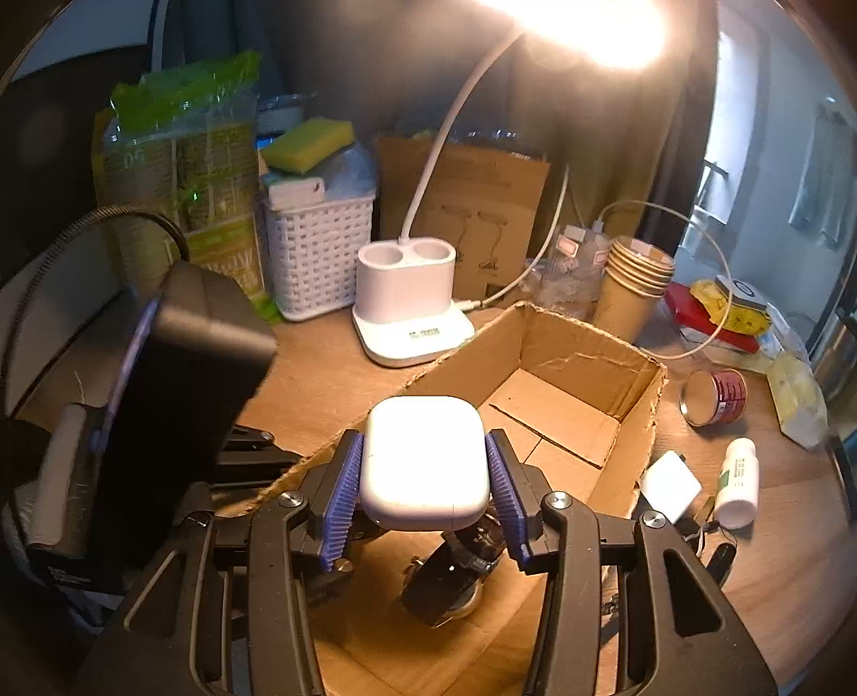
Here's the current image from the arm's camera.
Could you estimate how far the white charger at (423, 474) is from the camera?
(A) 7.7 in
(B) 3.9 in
B

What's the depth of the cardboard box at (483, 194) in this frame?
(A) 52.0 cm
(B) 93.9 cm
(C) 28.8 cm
C

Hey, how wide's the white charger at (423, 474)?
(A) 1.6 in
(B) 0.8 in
A

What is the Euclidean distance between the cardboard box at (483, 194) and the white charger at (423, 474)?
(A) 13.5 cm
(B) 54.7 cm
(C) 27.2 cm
C

